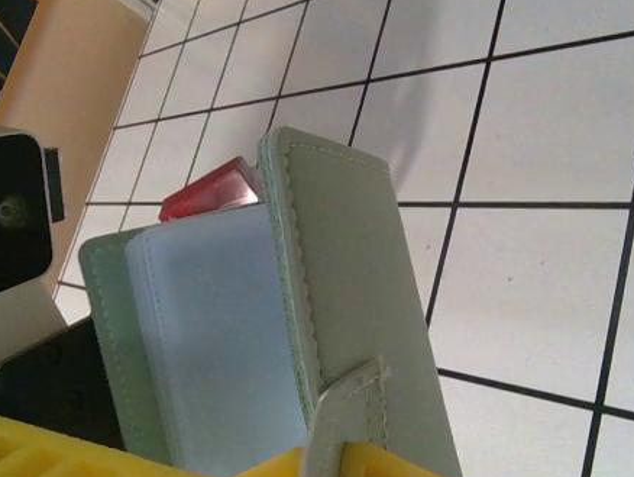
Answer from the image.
<question>Taking depth into account, what's the distance between the spot at (333, 122) and the spot at (201, 361)?</question>
<answer>326 mm</answer>
<question>Which object has the greater depth, the spot at (605, 81) or the spot at (333, 122)?</question>
<answer>the spot at (333, 122)</answer>
<question>Does the spot at (495, 293) lie farther from the camera than the spot at (355, 239)? True or false?</question>
<answer>true</answer>
<question>Estimate depth: the spot at (201, 361).</question>
<answer>149 mm</answer>
<question>Give me the direct distance from the spot at (495, 293) to the spot at (605, 81).</question>
<answer>129 mm</answer>
<question>Distance of the spot at (225, 366) from the lens?</question>
<answer>147 mm</answer>
<question>Estimate the true distance between the spot at (355, 239) and the spot at (225, 366).</question>
<answer>54 mm</answer>
